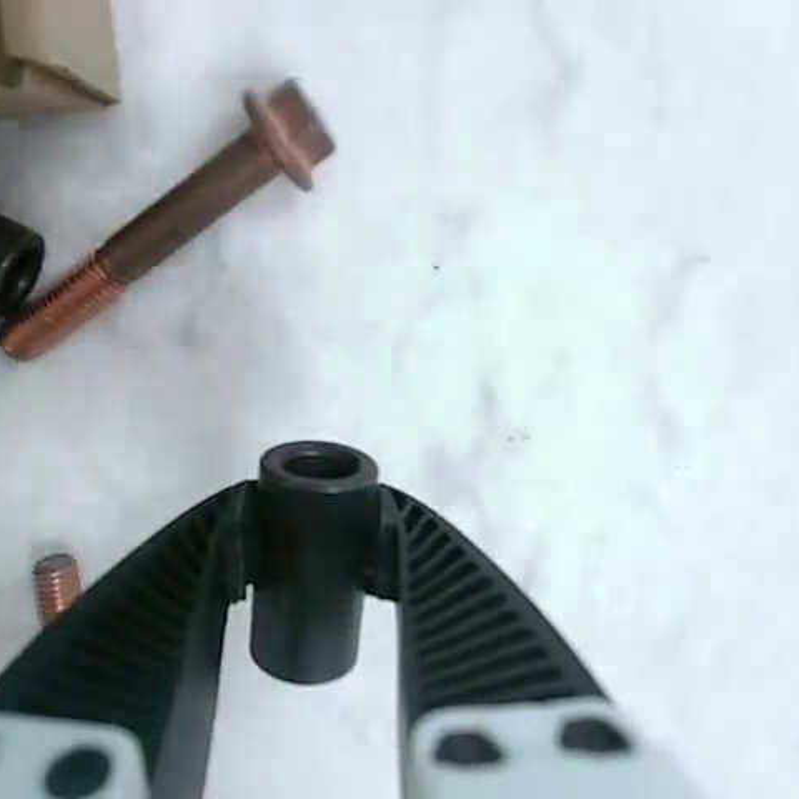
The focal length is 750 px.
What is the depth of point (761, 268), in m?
0.140
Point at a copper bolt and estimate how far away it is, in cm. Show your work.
Pixel: (170, 222)
Edge pixels: (59, 344), (313, 111)
Apparent size = √((313 − 59)² + (344 − 111)²) = 345 px
Real size ≈ 6.6 cm
Depth = focal length × real size ÷ apparent size = 750 × 6.6 ÷ 345 = 14.3 cm
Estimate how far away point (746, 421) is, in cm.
14.8
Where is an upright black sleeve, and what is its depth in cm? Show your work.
Pixel: (312, 558)
Edge pixels: (312, 685), (320, 442)
Apparent size = √((320 − 312)² + (685 − 442)²) = 243 px
Real size ≈ 4.1 cm
Depth = focal length × real size ÷ apparent size = 750 × 4.1 ÷ 243 = 12.7 cm
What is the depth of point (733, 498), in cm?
15.2
